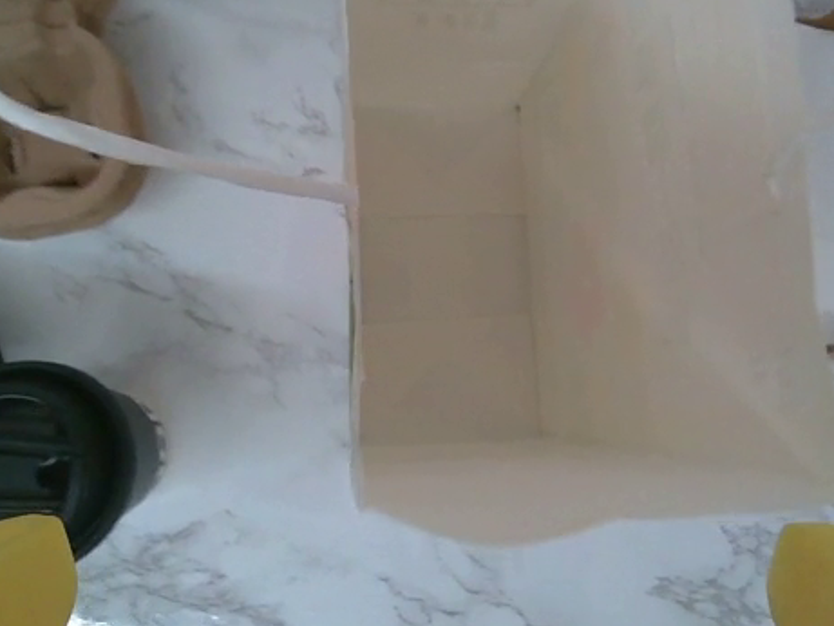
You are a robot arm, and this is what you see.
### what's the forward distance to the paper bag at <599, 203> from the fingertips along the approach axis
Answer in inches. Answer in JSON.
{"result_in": 9.1}

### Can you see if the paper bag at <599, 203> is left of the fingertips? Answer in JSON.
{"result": false}

